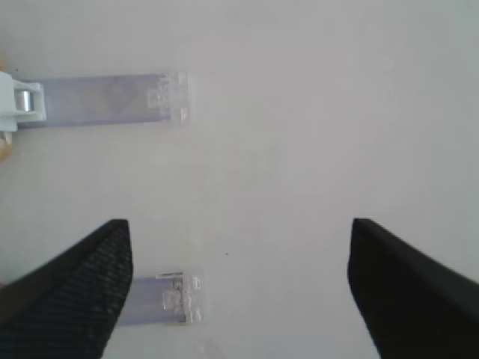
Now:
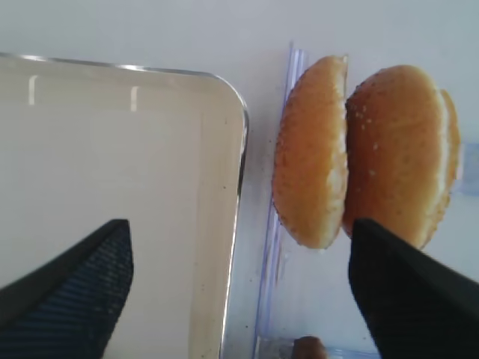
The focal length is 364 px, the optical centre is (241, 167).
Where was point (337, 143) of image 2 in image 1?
out of view
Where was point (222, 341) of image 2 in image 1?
out of view
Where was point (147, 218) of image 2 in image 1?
out of view
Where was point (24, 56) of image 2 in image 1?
out of view
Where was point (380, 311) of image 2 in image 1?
on the gripper
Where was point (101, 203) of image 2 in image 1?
out of view
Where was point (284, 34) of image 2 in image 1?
out of view
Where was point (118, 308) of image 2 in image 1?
on the gripper
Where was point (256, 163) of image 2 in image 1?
out of view
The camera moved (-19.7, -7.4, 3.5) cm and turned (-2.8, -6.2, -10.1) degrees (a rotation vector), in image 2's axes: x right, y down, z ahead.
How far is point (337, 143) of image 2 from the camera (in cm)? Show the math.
Match in image 1: out of view, so can't triangulate
Depth by eye ≈ 13.7 cm
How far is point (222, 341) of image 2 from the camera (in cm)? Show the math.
Match in image 1: out of view, so can't triangulate
Depth by eye ≈ 25.7 cm
